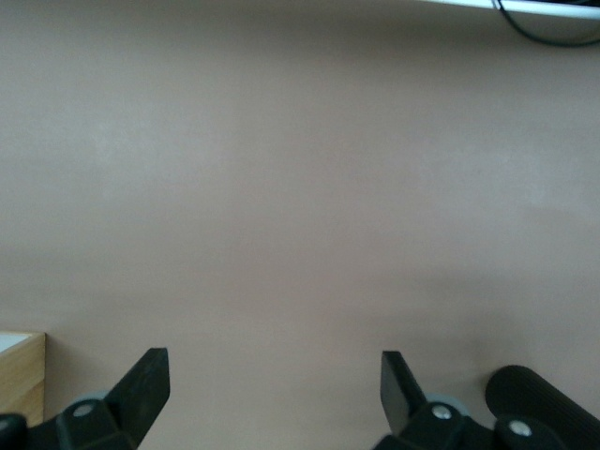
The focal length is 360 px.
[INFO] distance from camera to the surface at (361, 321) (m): 0.569
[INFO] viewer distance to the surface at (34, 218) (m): 0.544
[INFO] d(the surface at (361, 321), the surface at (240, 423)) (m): 0.256
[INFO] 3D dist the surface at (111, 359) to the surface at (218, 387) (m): 0.175
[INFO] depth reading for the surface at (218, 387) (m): 0.574
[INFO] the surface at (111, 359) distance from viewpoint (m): 0.567
